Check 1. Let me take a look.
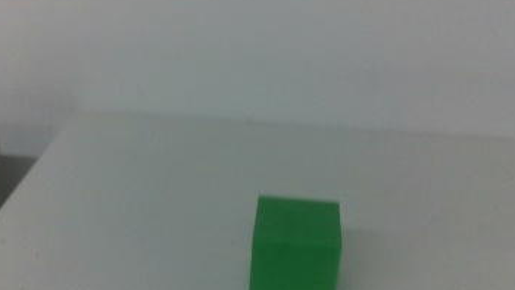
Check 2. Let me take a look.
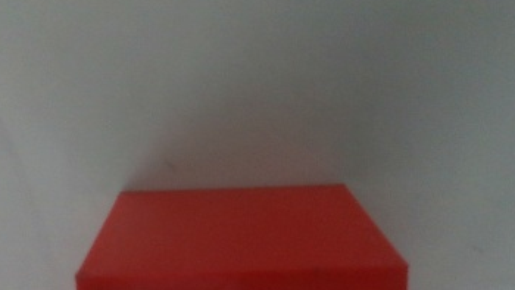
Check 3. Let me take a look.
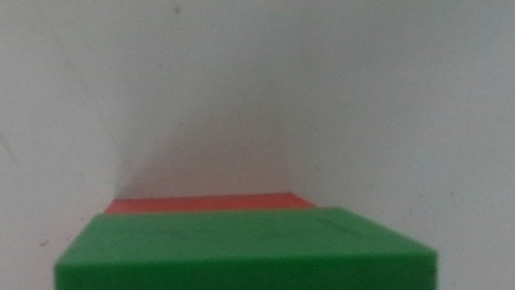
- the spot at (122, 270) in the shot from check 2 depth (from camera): 4.0 inches
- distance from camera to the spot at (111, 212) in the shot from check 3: 6.7 inches
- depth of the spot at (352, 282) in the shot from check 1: 16.6 inches
